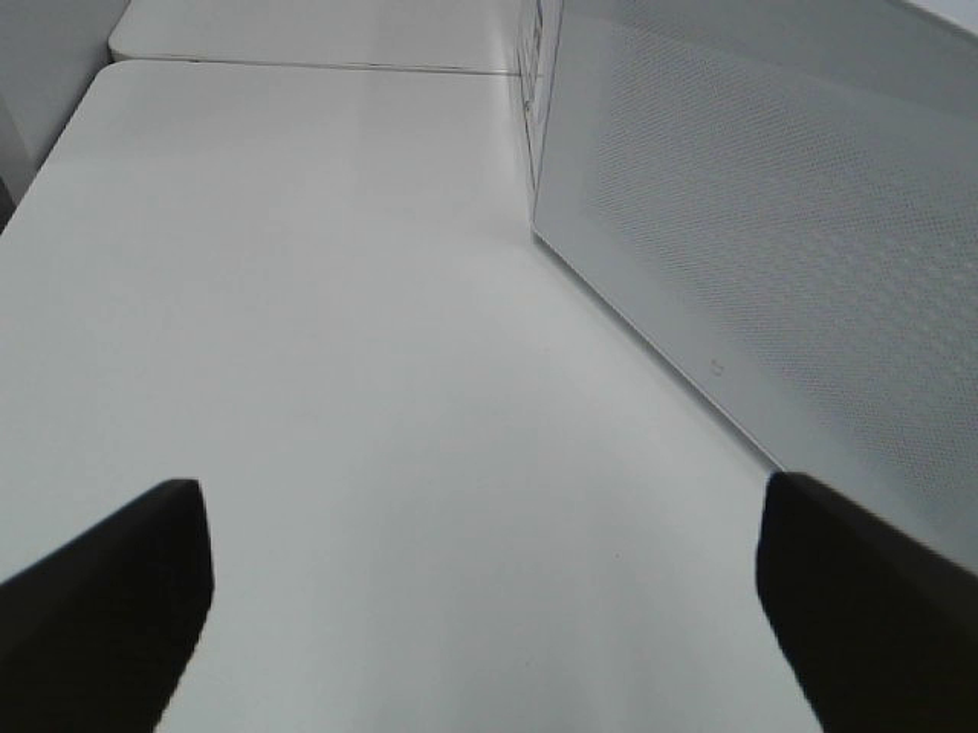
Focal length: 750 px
Next target the white microwave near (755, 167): what gripper-frame move gets the fingertips there?
(A) 13 cm left, then 2 cm up, then 26 cm forward
(B) 13 cm right, then 2 cm up, then 26 cm forward
(B) 13 cm right, then 2 cm up, then 26 cm forward
